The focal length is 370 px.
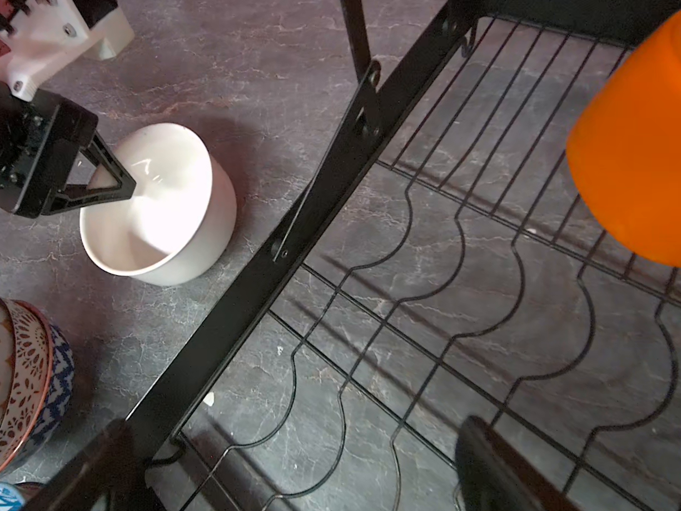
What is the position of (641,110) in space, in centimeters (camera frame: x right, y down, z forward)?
(13.8, -6.4, 19.2)

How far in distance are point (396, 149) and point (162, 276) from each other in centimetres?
20.1

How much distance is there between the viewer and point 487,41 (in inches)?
12.68

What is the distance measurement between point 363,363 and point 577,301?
5.13 inches

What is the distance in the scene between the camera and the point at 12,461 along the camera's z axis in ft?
0.698

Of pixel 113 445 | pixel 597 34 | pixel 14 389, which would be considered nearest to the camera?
pixel 113 445

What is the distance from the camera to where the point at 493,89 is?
304 millimetres

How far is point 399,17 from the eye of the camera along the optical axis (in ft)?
1.171

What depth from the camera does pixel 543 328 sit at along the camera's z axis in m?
0.243

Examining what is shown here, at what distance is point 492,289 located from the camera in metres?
0.255

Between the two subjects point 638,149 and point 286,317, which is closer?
point 638,149

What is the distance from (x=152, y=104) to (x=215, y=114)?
0.088 metres

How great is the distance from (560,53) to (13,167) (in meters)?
0.383

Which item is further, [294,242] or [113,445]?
[294,242]

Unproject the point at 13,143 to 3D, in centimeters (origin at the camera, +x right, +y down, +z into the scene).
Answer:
(-18.3, -5.9, 18.4)

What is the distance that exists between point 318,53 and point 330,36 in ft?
0.074

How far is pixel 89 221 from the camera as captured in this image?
10.23 inches

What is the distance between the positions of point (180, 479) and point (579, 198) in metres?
0.311

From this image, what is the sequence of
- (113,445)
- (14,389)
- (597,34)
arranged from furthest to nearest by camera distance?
1. (597,34)
2. (14,389)
3. (113,445)

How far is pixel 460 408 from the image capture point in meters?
0.236

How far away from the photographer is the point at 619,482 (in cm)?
21.5

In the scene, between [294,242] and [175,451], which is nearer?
[294,242]

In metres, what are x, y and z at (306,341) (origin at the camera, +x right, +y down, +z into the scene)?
(-0.025, 0.054, 0.260)
